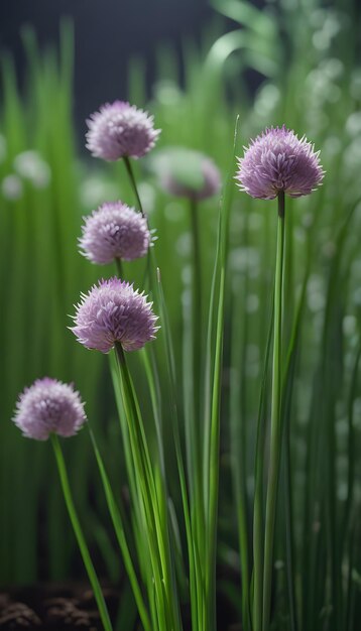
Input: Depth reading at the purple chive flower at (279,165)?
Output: 18.9 inches
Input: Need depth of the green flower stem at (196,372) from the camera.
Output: 25.7 inches
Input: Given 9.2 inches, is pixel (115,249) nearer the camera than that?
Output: no
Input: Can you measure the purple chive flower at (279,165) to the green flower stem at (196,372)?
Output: 7.7 inches
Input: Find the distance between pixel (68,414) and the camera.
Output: 21.6 inches
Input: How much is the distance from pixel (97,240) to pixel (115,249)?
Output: 0.4 inches
